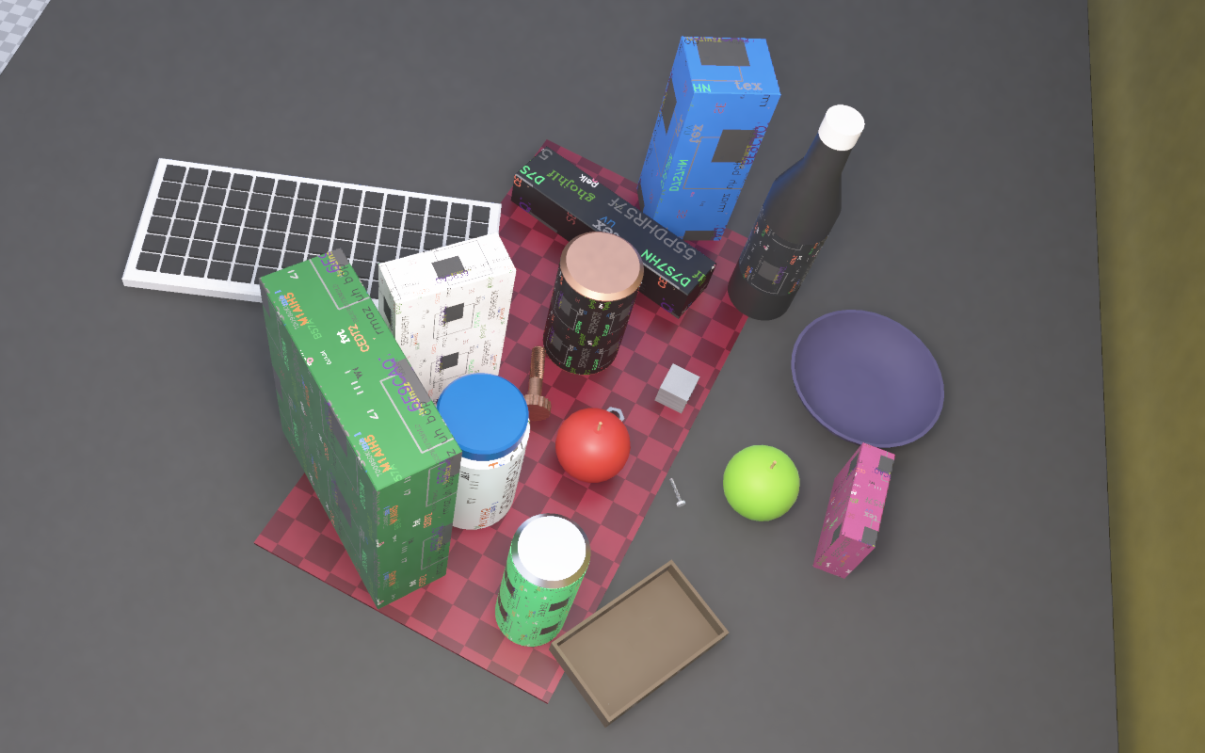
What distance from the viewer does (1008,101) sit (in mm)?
1251

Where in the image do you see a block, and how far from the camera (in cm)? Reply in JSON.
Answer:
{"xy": [677, 388], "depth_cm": 96.9}

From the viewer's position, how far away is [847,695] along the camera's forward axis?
885 millimetres

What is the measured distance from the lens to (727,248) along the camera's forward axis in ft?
3.548

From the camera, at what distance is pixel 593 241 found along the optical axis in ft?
2.973

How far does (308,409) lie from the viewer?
76.9 cm

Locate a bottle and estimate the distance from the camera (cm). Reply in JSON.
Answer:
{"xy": [795, 220], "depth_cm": 92.7}

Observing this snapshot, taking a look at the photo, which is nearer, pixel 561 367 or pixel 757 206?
pixel 561 367

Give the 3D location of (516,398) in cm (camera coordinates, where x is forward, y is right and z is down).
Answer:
(81.1, -6.0, 1.6)

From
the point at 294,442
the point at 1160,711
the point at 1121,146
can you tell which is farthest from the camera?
the point at 1121,146

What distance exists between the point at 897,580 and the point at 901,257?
334 mm

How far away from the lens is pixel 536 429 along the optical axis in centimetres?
95.3

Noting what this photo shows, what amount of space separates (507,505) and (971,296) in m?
0.507

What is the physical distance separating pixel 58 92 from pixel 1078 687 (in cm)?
101.6

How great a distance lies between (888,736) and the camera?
87.4 cm

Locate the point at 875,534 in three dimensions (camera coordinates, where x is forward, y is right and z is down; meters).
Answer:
(0.880, 0.207, 0.120)

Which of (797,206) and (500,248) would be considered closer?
(500,248)

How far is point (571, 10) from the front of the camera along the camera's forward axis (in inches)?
47.66

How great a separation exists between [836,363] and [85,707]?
0.658 meters
